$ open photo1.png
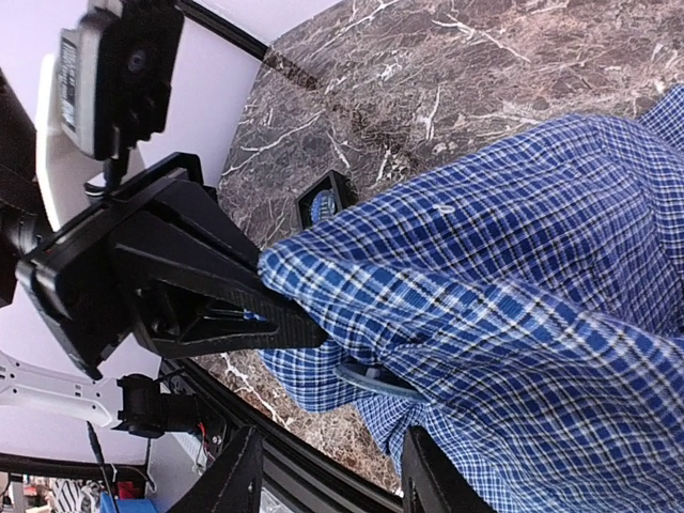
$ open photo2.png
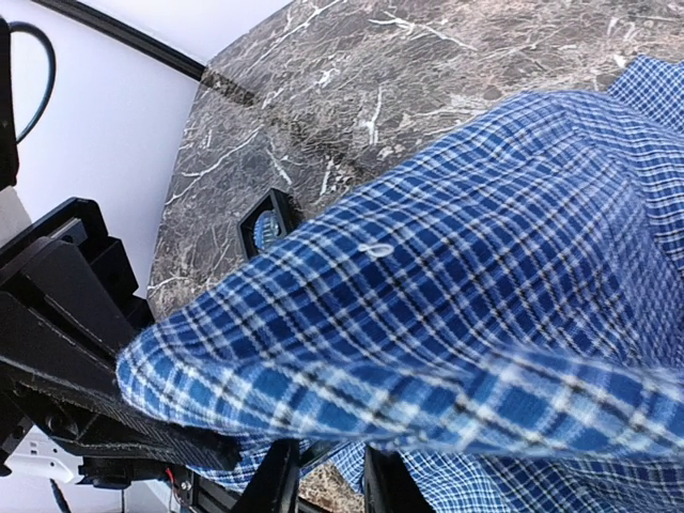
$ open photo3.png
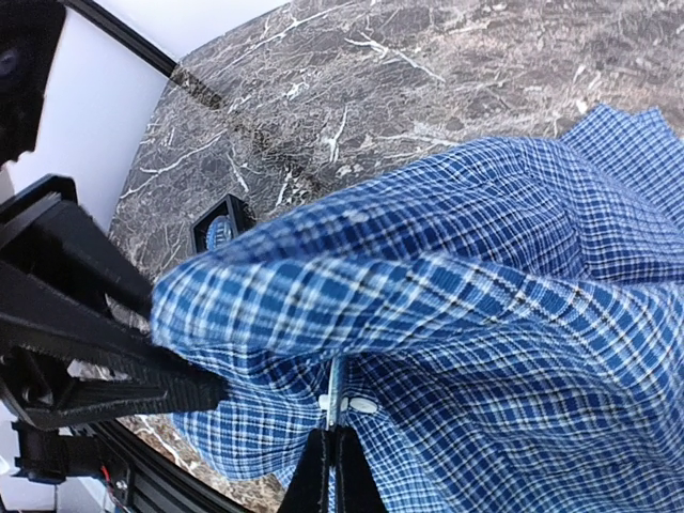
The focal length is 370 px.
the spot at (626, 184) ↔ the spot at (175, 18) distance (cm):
78
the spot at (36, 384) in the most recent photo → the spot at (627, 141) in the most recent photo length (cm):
35
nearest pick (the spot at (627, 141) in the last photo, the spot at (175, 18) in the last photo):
spot at (627, 141) in the last photo
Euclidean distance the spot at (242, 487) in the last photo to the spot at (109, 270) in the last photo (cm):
28
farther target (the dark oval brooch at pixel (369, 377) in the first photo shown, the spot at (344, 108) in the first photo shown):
spot at (344, 108) in the first photo shown
